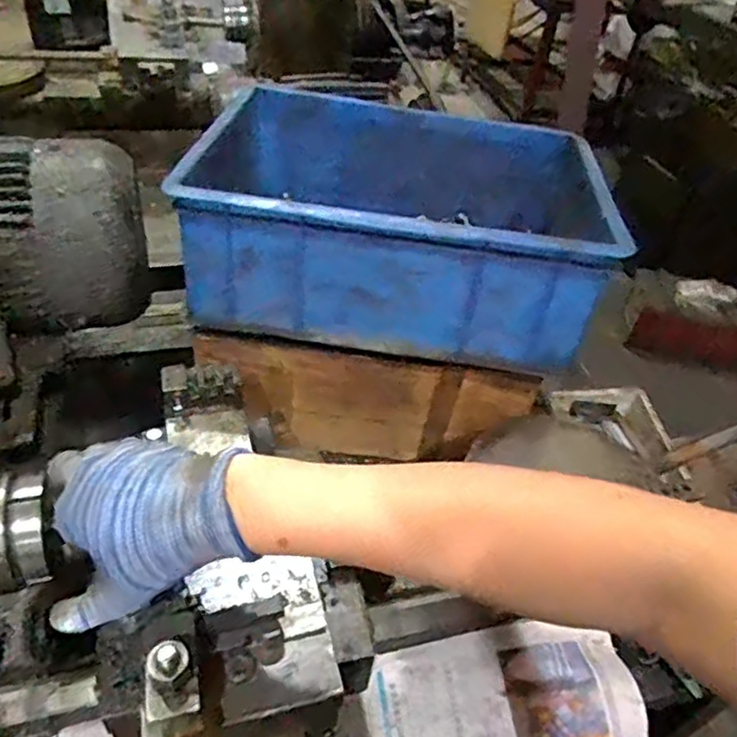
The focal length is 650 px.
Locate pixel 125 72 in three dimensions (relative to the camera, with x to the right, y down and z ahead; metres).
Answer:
(-0.401, -0.488, 1.074)

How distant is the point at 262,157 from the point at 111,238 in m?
0.237

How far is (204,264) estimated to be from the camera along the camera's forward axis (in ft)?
1.920

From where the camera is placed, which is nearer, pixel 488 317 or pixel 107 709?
pixel 107 709

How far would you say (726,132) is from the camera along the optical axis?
2198mm

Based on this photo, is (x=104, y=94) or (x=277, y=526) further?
(x=104, y=94)

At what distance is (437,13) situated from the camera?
130.5 cm

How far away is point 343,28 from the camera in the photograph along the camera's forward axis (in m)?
1.190

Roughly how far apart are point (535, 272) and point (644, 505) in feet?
0.986

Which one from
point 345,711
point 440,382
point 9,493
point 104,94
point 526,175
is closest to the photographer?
point 9,493

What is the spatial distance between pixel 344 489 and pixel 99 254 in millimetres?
427

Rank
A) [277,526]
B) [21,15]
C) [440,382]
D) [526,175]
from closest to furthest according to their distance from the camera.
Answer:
[277,526]
[440,382]
[526,175]
[21,15]

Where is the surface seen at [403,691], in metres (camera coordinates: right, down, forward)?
(0.029, 0.268, 0.540)

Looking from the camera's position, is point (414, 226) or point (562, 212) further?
point (562, 212)

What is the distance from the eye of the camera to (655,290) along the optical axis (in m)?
2.151

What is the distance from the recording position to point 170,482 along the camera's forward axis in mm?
337

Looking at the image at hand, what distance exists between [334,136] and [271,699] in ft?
2.081

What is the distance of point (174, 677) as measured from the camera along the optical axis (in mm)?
327

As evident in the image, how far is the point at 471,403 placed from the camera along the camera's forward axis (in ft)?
2.239

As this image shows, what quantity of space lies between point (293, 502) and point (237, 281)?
32.4 cm

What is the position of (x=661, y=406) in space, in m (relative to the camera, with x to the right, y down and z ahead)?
(1.105, 0.143, 2.459)

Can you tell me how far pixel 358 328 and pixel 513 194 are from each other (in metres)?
0.283

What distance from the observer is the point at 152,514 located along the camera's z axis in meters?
0.329
